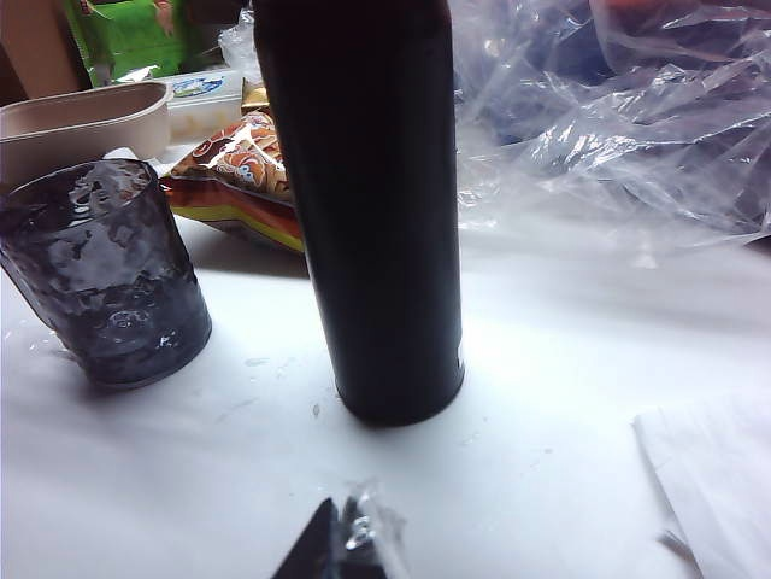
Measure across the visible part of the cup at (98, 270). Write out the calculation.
Actual size ≈ 12.0 cm
Endpoints: (59, 170), (143, 383)
Size in the image = sqrt((143 - 59)^2 + (383 - 170)^2) = 229 px
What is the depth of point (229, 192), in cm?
36.3
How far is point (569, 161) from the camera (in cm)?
31.0
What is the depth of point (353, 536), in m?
0.214
